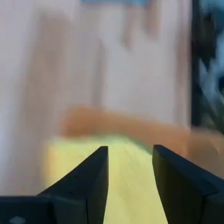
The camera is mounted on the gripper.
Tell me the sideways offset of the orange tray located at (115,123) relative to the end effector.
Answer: Left 0.4 cm
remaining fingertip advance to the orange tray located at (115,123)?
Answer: 15.5 cm
